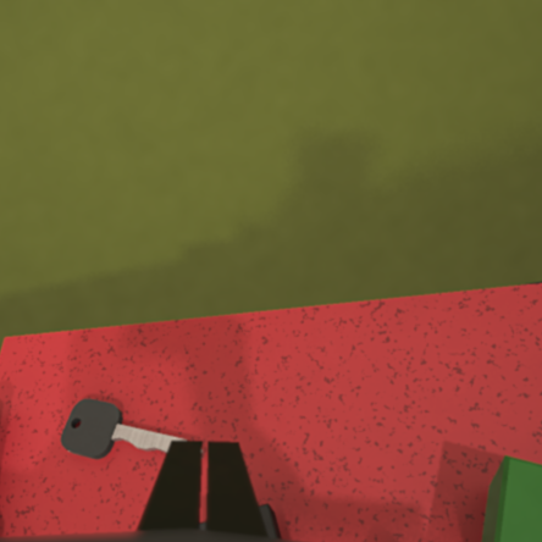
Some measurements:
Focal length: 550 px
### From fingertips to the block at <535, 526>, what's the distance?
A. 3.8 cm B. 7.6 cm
B. 7.6 cm

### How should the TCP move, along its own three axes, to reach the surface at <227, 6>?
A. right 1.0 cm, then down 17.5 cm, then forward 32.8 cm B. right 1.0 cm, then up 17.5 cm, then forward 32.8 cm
B. right 1.0 cm, then up 17.5 cm, then forward 32.8 cm

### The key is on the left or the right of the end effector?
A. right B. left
B. left

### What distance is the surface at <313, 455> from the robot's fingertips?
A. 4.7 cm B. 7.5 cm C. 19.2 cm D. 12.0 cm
B. 7.5 cm

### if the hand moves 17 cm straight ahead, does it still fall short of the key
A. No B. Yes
A. No

